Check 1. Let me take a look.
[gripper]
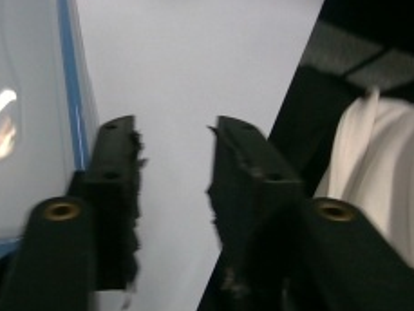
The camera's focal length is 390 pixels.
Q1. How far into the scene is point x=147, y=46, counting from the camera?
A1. The camera is 25.9 cm from point x=147, y=46.

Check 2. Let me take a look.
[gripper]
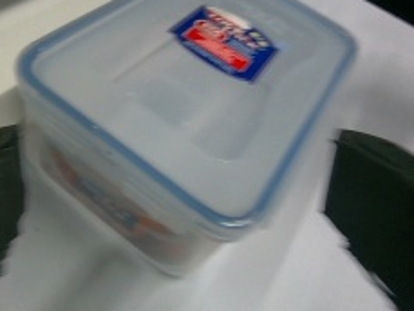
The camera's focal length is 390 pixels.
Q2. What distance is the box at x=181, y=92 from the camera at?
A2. Roughly 17.4 cm.

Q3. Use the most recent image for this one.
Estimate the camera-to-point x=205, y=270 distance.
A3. Approximately 20.3 cm.

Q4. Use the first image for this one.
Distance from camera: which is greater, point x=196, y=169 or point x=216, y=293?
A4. Point x=196, y=169.

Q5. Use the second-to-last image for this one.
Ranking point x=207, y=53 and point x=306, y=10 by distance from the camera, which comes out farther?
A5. That would be point x=306, y=10.

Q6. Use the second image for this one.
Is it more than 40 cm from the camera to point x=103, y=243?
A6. No

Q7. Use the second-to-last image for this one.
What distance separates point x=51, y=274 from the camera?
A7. Roughly 5.7 cm from the viewpoint.

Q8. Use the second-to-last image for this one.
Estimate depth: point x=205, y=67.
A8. 26.2 cm or so.

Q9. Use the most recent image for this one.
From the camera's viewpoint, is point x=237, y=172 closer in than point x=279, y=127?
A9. Yes

